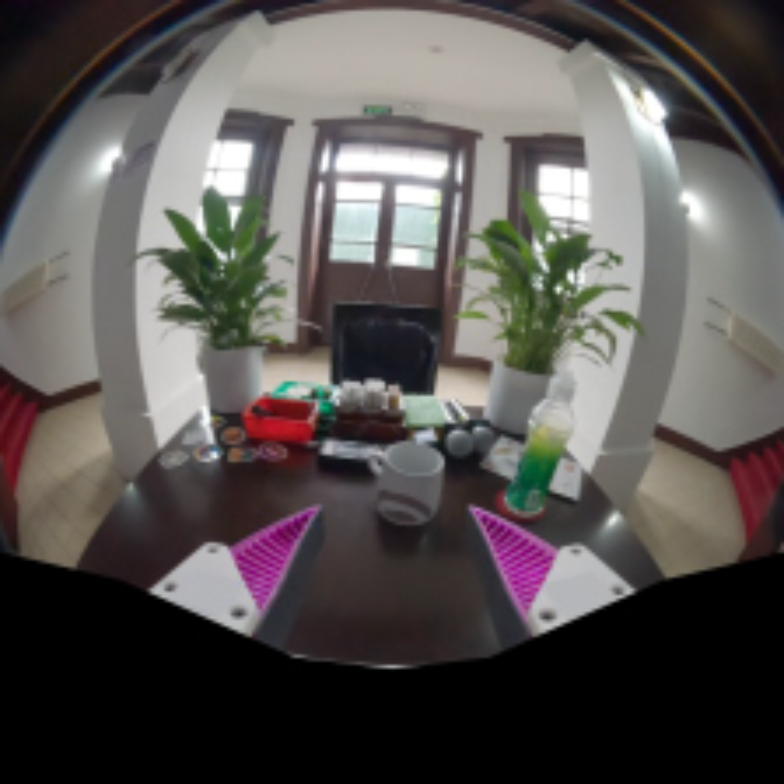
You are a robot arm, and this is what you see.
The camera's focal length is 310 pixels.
The breadth of the white cup at pixel [414, 498] is about eighty-five millimetres.
Between the leafy green plant at pixel [558, 316] and the white cup at pixel [414, 498], the one lying at greater depth is the leafy green plant.
